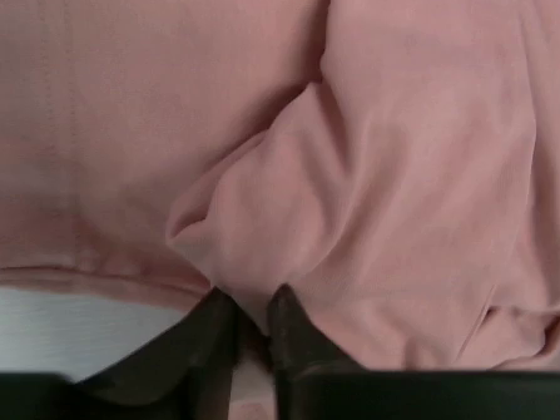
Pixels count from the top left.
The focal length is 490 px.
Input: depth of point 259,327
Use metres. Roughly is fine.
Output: Approximately 0.14 m.
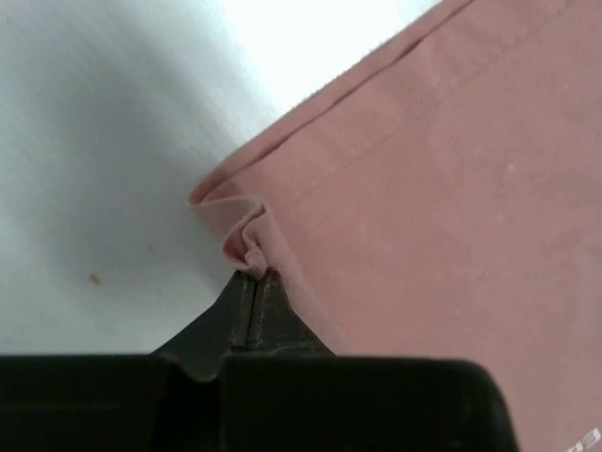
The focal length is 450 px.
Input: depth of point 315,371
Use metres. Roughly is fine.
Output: Approximately 0.03 m.
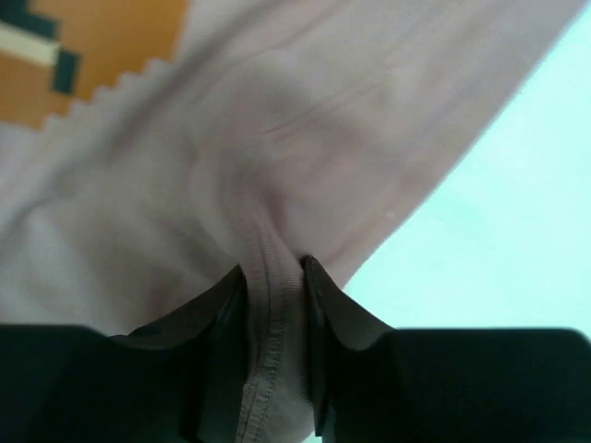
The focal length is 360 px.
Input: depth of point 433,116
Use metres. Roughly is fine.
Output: Approximately 0.13 m.
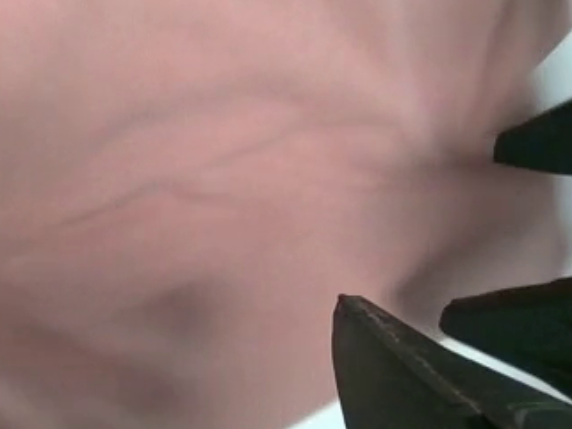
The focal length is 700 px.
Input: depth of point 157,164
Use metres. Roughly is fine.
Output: Approximately 0.23 m.
